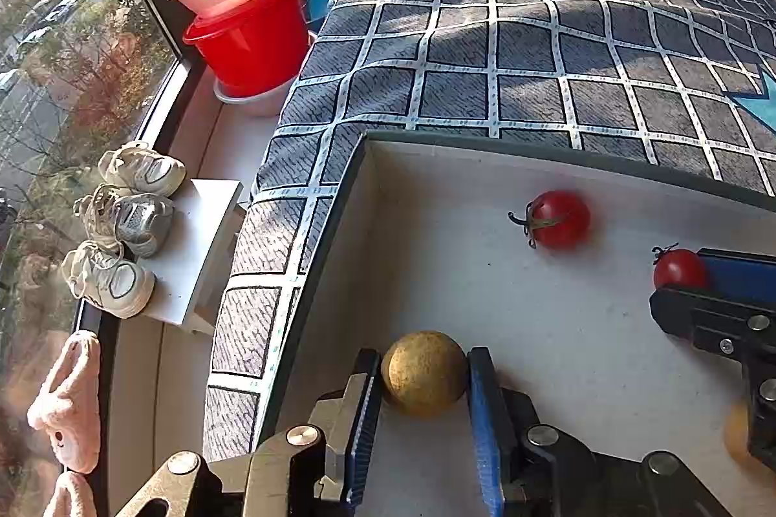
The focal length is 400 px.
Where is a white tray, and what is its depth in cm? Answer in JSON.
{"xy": [418, 245], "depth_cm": 15.2}
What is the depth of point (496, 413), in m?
0.088
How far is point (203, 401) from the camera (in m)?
0.677
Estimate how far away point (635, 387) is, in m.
0.119
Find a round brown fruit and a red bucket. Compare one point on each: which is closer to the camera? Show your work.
Round brown fruit: pixel (425, 365), depth ≈ 10.8 cm
Red bucket: pixel (257, 44), depth ≈ 81.5 cm
Comparison: 10.8 < 81.5
Closer: round brown fruit
